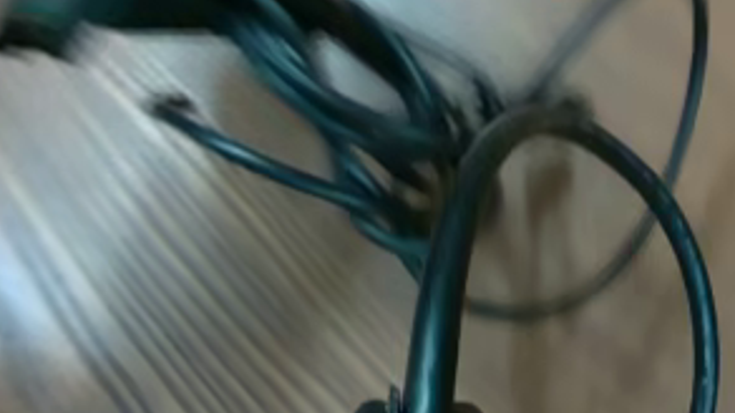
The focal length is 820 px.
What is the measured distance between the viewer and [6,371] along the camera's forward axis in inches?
15.04

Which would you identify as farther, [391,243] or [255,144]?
[255,144]

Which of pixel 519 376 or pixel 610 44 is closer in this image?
pixel 519 376

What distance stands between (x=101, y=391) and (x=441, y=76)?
206mm

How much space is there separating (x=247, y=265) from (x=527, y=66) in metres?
0.16

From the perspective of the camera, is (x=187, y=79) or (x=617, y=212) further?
(x=187, y=79)

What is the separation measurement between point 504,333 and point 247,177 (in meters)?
0.14

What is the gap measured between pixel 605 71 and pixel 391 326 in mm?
149

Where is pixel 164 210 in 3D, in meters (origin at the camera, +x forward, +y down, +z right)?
(0.386, 0.001, -0.093)

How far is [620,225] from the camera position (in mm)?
345

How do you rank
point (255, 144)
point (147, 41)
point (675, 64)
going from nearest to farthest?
point (675, 64) < point (255, 144) < point (147, 41)

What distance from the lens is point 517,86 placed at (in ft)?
1.21

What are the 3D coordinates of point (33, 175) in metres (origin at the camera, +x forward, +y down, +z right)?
(0.403, -0.016, -0.160)

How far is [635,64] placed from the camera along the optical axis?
360 mm

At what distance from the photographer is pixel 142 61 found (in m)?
0.41

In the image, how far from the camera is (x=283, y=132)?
1.261 feet

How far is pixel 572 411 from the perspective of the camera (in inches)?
13.06

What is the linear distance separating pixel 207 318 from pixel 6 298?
9.8cm

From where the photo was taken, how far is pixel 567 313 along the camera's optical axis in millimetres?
341

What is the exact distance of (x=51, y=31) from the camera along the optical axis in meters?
0.24

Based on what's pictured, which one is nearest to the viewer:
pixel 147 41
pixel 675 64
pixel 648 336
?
pixel 648 336

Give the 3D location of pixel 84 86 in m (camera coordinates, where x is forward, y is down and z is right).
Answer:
(0.410, -0.060, -0.139)

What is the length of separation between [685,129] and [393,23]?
0.14 metres
